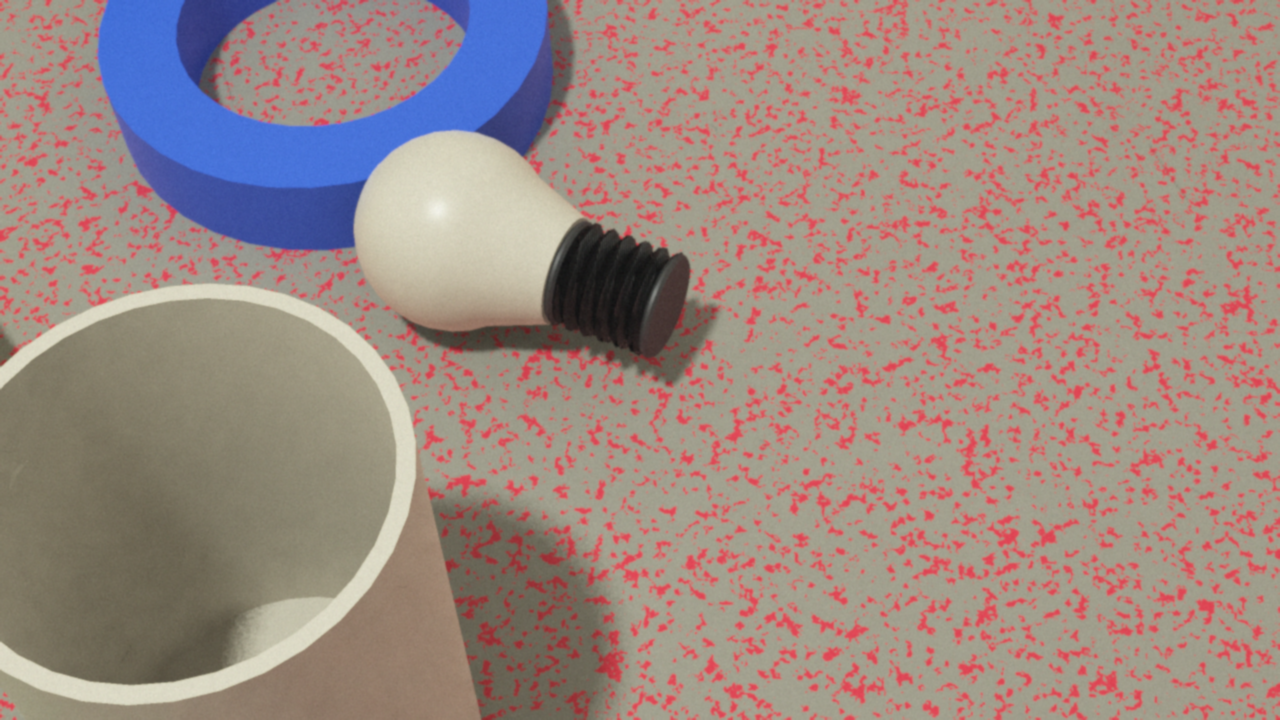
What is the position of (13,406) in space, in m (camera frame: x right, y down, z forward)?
(-0.103, 0.008, 0.287)

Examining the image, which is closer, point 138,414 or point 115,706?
point 115,706

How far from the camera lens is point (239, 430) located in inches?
12.80

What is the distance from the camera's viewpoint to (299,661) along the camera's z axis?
0.256 metres

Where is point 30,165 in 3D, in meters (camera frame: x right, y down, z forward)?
(-0.160, -0.051, 0.459)

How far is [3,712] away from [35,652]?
0.074m

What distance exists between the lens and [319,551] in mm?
362

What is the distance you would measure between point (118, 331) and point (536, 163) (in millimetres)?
179

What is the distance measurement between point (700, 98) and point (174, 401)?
0.199m

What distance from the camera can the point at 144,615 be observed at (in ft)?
1.158

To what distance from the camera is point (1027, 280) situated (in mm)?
430

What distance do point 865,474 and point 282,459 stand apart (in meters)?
0.137

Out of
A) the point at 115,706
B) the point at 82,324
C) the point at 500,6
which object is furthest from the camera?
the point at 500,6

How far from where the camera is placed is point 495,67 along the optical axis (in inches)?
17.42

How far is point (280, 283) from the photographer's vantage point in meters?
0.435

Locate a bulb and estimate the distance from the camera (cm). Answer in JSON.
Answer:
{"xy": [506, 249], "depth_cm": 39.2}

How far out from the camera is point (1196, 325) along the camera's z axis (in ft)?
1.382

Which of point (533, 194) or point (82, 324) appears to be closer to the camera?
point (82, 324)
